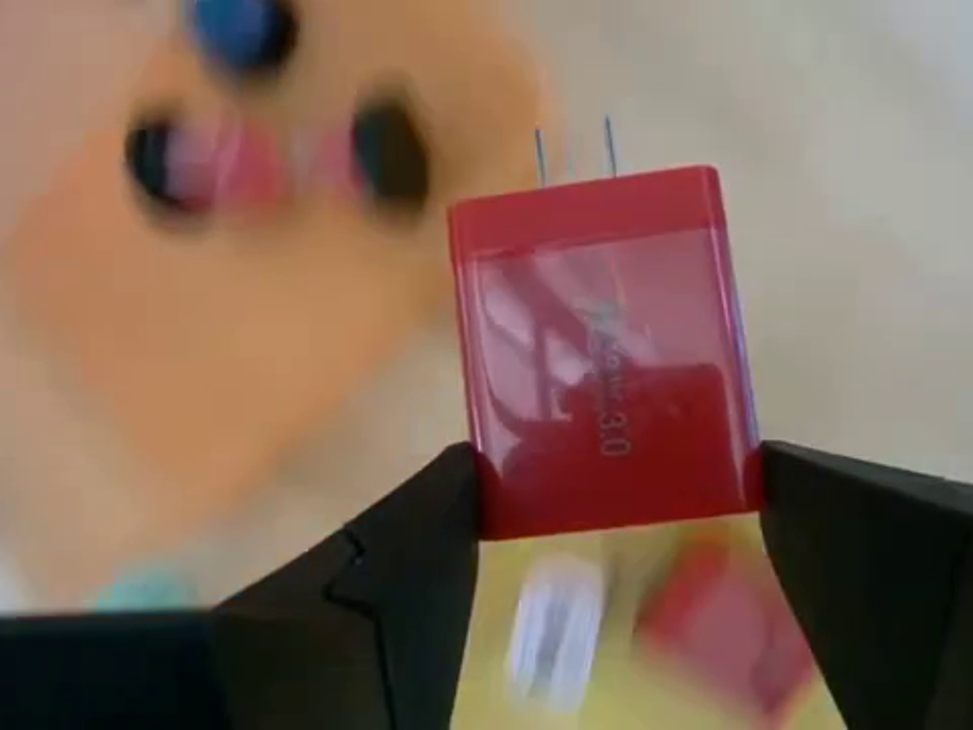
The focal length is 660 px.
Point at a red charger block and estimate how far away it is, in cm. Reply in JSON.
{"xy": [601, 327], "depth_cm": 10.3}
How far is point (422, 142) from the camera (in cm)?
26.2
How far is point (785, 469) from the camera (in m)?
0.091
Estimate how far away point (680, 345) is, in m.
0.101
